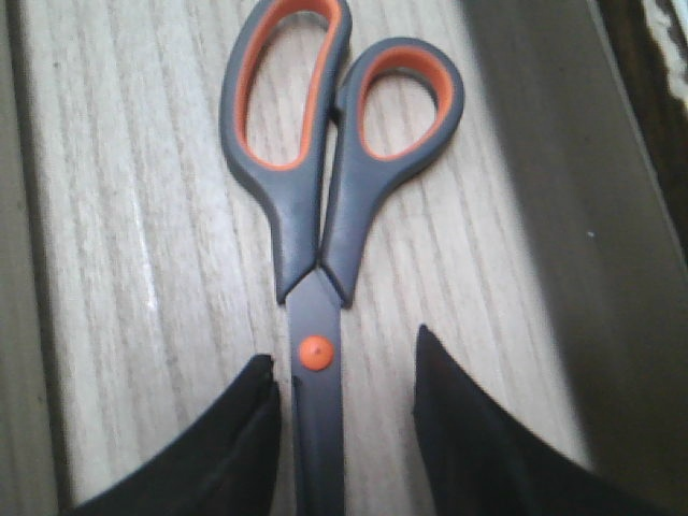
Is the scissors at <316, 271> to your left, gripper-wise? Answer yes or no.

Yes

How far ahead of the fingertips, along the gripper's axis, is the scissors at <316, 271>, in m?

Close to 0.051 m.

